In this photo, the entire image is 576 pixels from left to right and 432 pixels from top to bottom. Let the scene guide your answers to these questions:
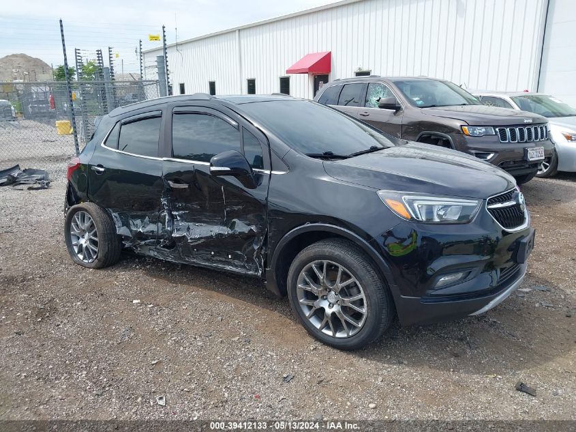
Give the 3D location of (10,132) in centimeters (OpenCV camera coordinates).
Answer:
(-771, -233, 1328)

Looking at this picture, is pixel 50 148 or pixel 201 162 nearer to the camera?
pixel 201 162

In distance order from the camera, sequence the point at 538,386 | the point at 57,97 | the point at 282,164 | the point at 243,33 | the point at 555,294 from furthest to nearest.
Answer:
1. the point at 243,33
2. the point at 57,97
3. the point at 555,294
4. the point at 282,164
5. the point at 538,386

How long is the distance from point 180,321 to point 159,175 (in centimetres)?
127

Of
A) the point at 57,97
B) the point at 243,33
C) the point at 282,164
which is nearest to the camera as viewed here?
the point at 282,164

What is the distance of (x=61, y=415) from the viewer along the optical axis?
2.72 metres

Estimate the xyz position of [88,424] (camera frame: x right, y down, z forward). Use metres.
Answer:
(-1.11, 1.15, 2.65)

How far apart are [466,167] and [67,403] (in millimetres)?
3082

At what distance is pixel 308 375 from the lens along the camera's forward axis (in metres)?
3.06

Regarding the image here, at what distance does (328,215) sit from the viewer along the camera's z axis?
3146mm

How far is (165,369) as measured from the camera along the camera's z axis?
3150 millimetres

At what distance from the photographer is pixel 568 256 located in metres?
4.99

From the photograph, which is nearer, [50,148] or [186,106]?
[186,106]

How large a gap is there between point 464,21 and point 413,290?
13.4 m

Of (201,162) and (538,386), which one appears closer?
(538,386)

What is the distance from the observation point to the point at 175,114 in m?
4.20

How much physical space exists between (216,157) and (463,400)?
2256 mm

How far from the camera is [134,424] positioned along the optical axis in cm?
264

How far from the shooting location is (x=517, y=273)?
10.9ft

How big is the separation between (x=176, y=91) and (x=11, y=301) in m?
31.3

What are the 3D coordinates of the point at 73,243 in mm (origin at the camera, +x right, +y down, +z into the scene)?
(-2256, 287, 5035)

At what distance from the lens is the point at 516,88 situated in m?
13.3

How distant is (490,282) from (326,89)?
6635 millimetres
